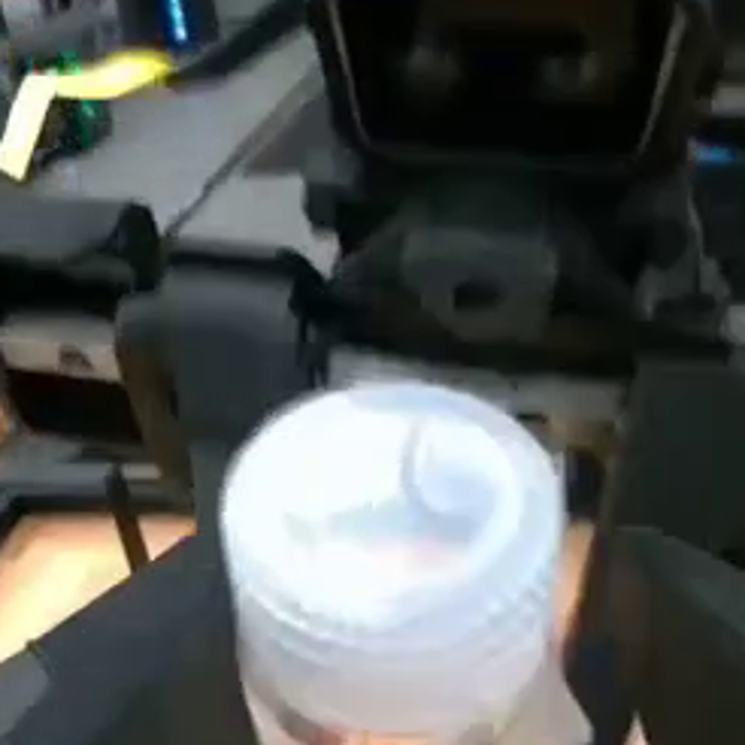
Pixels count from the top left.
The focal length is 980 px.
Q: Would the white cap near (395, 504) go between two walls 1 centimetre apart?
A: no
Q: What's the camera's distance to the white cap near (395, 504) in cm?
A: 8.9 centimetres
